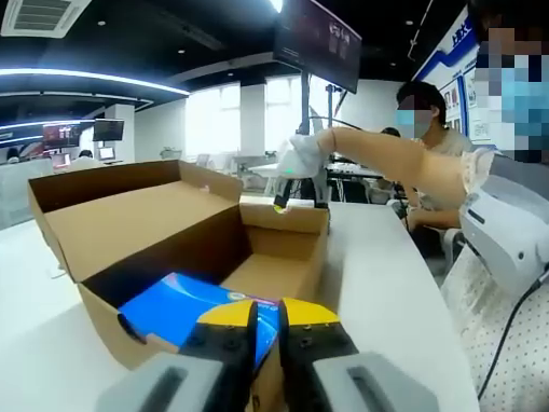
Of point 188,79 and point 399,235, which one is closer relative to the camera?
point 399,235

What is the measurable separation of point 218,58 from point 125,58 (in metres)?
1.72

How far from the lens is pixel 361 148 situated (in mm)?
412

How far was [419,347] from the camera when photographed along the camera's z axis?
0.17m

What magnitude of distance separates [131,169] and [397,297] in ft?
1.48

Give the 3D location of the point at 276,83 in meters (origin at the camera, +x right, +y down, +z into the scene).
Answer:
(0.069, -2.482, 4.127)

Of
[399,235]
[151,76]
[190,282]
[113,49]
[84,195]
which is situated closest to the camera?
[190,282]

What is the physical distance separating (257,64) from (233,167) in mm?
2045

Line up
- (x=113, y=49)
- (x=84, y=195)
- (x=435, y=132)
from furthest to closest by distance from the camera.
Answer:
(x=113, y=49)
(x=435, y=132)
(x=84, y=195)

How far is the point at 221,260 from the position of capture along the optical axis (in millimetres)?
321

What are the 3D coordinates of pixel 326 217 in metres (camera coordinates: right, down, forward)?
(0.073, 0.016, 0.315)

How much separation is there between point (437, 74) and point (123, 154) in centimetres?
670.4

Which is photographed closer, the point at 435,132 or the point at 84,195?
the point at 84,195

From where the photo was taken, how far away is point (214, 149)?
4.87 metres

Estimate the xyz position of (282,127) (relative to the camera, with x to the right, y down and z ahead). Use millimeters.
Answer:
(158, -1527, 4249)

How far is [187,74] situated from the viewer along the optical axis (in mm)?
3819

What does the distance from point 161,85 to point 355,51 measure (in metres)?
4.47

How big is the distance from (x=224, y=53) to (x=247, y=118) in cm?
150.1

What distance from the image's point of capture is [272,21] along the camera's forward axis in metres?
2.37

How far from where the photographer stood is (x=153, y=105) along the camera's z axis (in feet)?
16.43

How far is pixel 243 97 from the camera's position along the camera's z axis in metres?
4.42

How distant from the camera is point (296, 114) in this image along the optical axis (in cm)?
410.5
